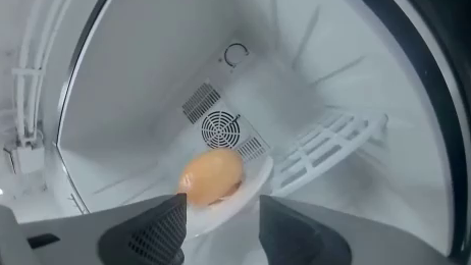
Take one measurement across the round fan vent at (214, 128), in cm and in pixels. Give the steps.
Physical size ≈ 8.1 cm
Opposite edges: (201, 128), (240, 128)
Size in pixels = 240 − 201 = 39 px
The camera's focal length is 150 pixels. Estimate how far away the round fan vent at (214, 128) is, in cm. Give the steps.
Distance from the camera = focal length × physical size / size in pixels = 150 × 8.1 / 39 = 31.2 cm
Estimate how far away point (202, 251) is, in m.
0.267
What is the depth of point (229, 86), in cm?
29.4
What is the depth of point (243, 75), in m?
0.284
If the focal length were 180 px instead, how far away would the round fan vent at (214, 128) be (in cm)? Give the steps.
Distance from the camera = focal length × physical size / size in pixels = 180 × 8.1 / 39 = 37.4 cm
